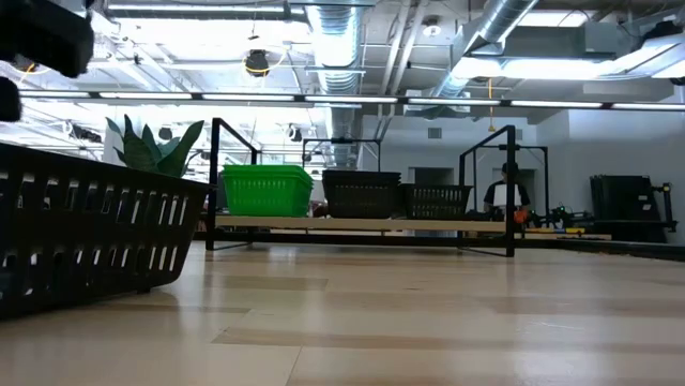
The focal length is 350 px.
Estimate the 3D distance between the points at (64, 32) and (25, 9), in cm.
2.9
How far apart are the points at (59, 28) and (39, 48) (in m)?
0.034
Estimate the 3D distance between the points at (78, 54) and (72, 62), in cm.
1.4
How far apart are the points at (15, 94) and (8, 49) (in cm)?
4.3
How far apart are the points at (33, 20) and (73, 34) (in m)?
0.025
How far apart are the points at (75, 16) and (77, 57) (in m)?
0.033
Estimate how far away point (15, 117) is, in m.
0.333
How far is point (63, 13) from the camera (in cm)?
29.0
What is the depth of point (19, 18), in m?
0.275
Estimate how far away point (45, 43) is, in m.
0.292
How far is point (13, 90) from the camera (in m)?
0.316
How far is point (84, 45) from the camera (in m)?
0.304
